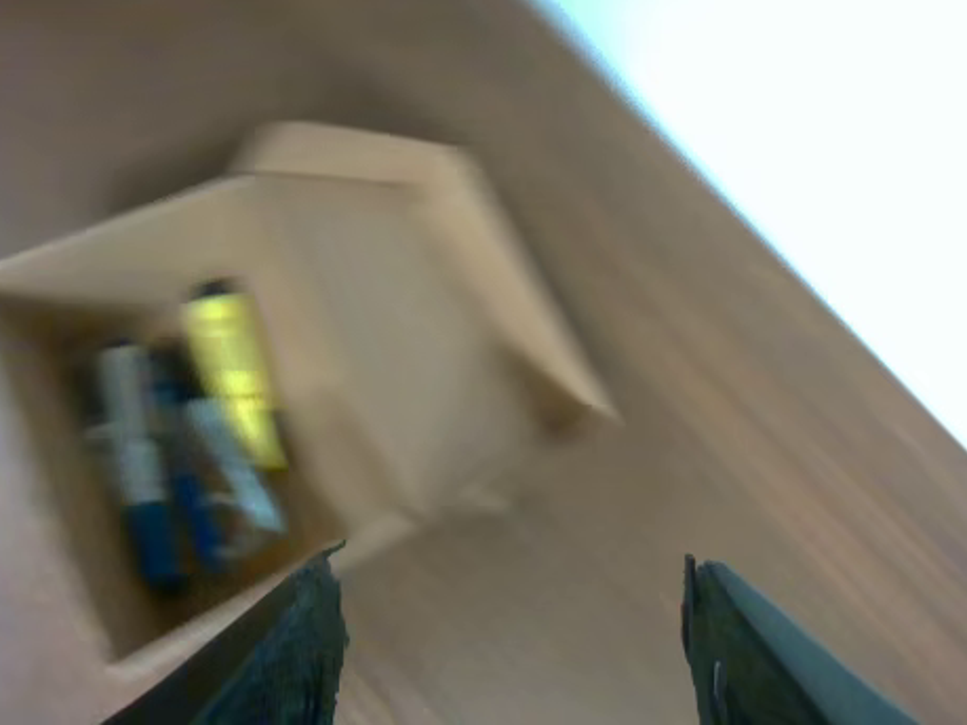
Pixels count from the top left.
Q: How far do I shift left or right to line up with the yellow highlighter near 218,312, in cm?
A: 18.1 to the left
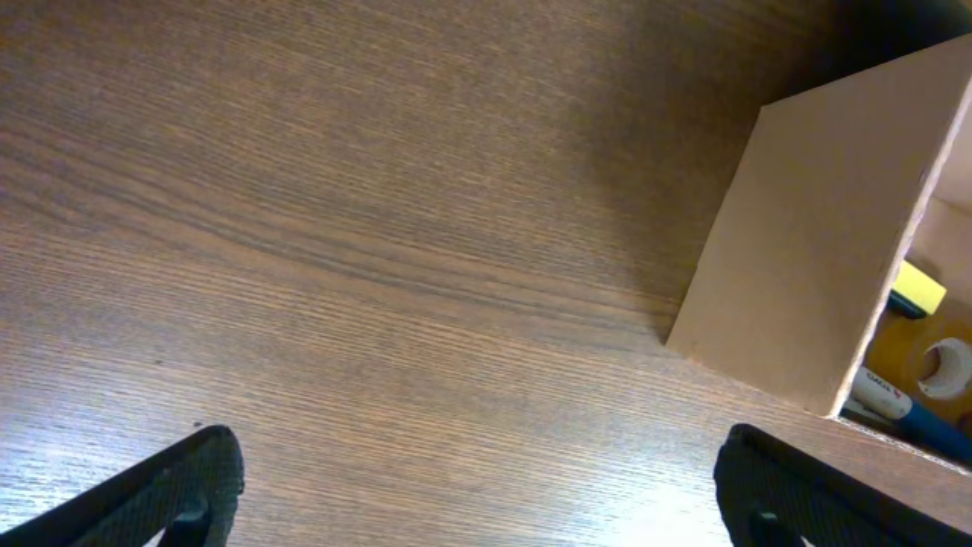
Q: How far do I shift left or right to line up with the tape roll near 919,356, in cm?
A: 24.2 to the right
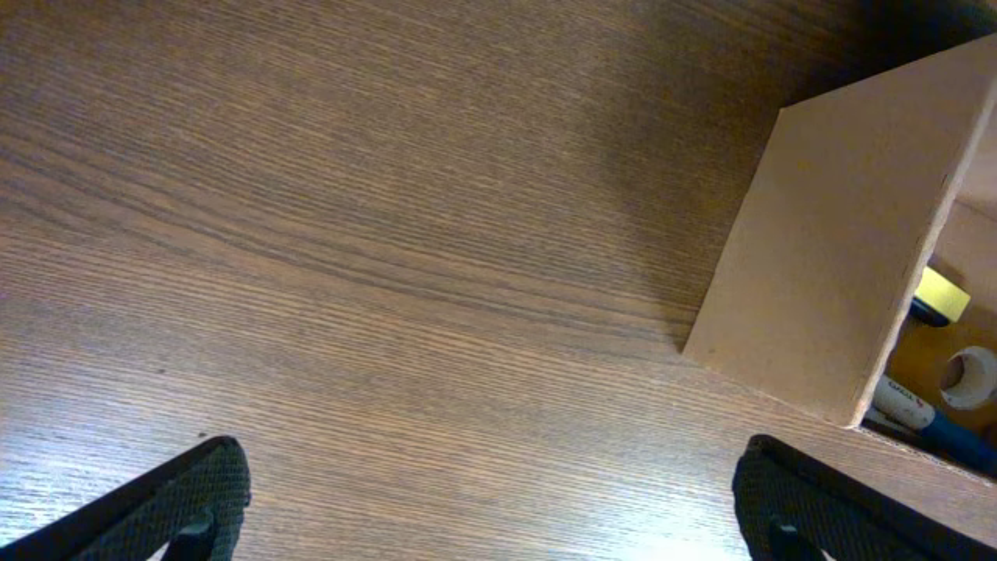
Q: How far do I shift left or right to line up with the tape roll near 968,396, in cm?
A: 25.1 to the right
